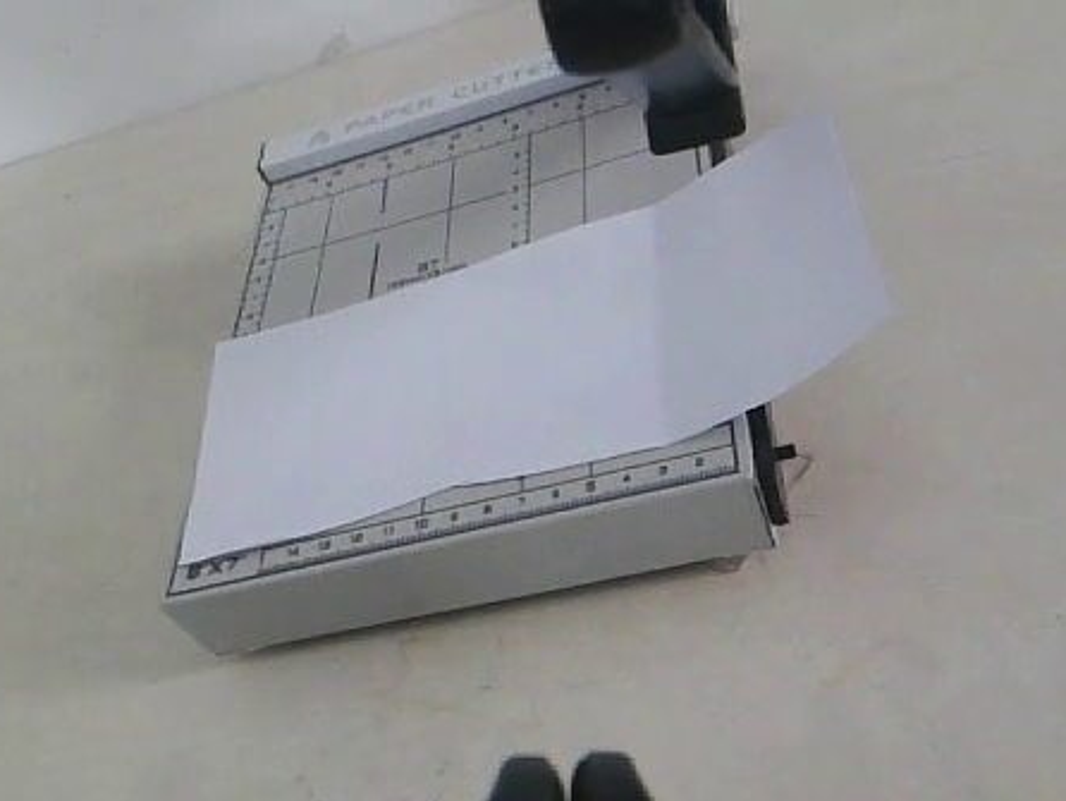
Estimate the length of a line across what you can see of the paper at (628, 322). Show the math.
Physical size ≈ 21.4 cm
Edge pixels: (194, 491), (863, 232)
Apparent size = sqrt((863 - 194)^2 + (491 - 232)^2) = 717 px
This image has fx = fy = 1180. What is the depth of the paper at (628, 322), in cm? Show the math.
Depth = focal length * physical size / apparent size = 1180 * 21.4 / 717 = 35.2 cm
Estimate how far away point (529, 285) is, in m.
0.380
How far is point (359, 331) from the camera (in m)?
0.395
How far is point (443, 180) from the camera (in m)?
0.434
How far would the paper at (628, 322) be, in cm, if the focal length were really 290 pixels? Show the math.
Depth = focal length * physical size / apparent size = 290 * 21.4 / 717 = 8.7 cm
